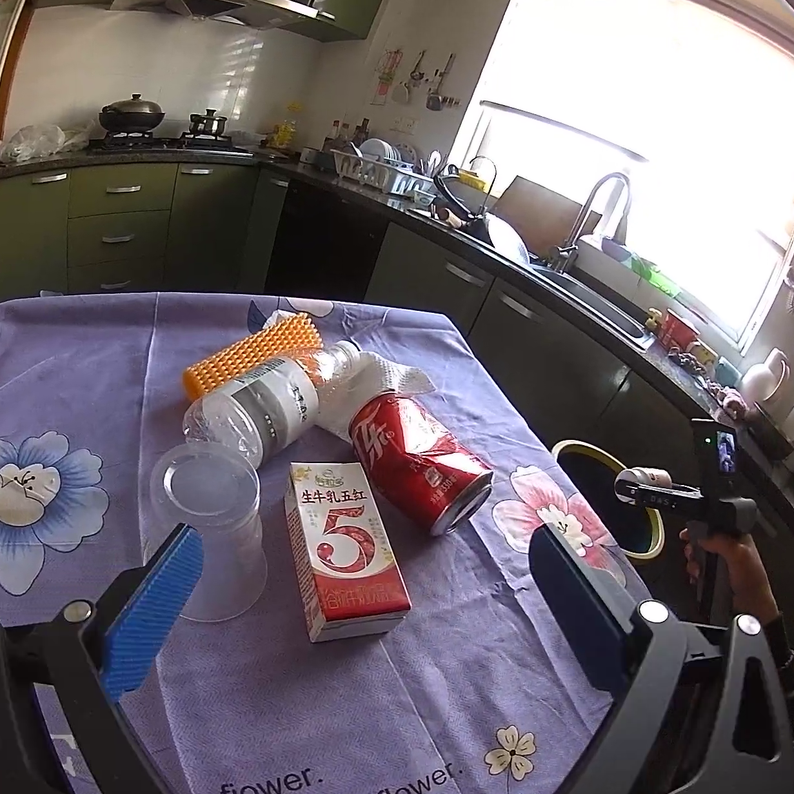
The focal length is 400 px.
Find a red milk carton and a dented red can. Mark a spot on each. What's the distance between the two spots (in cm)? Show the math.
Red milk carton: at (349, 551), depth ≈ 22.6 cm
Dented red can: at (420, 461), depth ≈ 28.0 cm
Offset in the image plane ≈ 6.9 cm
Depth offset = 28.0 - 22.6 = 5.4 cm
Straight-line distance = √(offset in the image plane² + depth offset²) = √(6.9² + 5.4²) = 8.8 cm
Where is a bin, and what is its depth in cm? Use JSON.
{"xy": [649, 545], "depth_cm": 46.5}
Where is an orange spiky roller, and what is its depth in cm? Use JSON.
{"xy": [253, 348], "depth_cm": 34.7}
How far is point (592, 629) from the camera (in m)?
0.069
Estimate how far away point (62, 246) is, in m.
1.163
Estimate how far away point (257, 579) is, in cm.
21.7
